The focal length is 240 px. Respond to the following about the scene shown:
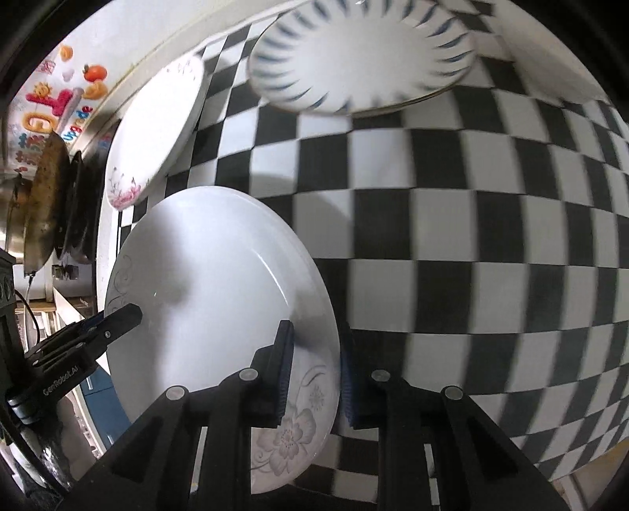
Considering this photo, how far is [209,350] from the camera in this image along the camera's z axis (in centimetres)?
15.2

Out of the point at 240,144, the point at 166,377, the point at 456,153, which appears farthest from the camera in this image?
the point at 240,144

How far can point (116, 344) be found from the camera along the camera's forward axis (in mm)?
146

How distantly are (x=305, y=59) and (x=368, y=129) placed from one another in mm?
103

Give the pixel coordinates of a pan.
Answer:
(43, 204)

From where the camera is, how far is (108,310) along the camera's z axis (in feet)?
0.477

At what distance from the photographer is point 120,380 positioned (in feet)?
0.459

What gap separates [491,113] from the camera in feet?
0.393

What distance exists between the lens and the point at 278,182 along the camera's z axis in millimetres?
178

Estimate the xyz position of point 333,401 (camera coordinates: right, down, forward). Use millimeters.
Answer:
(10, 65, 106)

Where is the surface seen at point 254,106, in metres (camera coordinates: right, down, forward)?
(-0.056, -0.152, 0.188)

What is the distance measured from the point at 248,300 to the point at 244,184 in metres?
0.101

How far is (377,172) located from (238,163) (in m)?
0.118

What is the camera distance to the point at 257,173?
0.604 ft

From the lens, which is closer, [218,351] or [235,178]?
[218,351]

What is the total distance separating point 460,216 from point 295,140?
0.441 ft

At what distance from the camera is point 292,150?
0.571 ft

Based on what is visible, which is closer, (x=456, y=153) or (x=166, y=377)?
(x=456, y=153)

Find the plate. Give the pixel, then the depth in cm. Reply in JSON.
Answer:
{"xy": [212, 283], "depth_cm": 15.1}
